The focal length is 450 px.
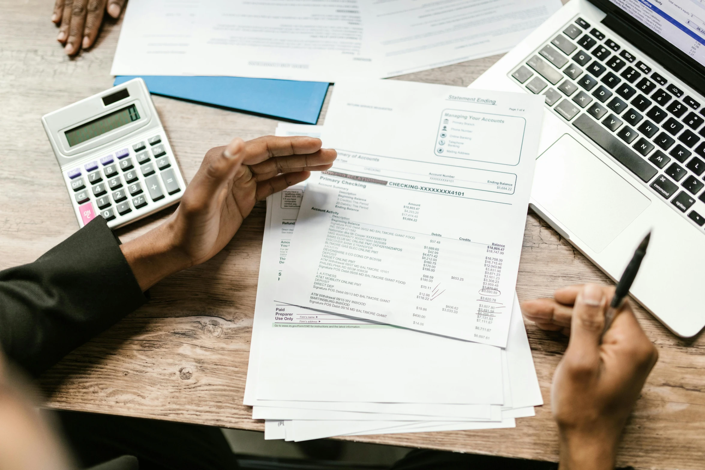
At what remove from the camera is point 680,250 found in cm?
57

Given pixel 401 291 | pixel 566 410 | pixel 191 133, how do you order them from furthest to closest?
1. pixel 191 133
2. pixel 401 291
3. pixel 566 410

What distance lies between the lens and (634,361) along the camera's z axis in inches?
19.4

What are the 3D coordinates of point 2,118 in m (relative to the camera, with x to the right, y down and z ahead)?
(-0.59, -0.20, 0.76)

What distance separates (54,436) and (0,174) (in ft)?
1.39

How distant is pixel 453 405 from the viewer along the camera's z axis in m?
0.56

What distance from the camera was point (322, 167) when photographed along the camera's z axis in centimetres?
66

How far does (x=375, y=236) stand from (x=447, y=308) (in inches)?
5.4

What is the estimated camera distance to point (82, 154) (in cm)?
69

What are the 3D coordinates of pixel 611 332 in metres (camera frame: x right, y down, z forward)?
(0.30, 0.11, 0.51)

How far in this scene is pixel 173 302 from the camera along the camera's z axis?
64 cm

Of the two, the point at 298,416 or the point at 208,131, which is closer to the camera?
the point at 298,416

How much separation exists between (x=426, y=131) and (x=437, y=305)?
0.86 feet

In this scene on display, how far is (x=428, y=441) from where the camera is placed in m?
0.55

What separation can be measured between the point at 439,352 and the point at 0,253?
66 cm

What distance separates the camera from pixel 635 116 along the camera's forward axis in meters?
0.62

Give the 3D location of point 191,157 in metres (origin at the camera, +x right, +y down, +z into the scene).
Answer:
(-0.25, -0.12, 0.71)

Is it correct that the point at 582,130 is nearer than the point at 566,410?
No

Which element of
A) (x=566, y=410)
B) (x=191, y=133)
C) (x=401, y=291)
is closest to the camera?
(x=566, y=410)

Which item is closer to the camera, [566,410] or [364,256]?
[566,410]

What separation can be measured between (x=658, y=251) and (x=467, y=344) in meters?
0.27

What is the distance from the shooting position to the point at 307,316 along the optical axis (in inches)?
24.0

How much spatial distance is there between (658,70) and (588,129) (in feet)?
0.45
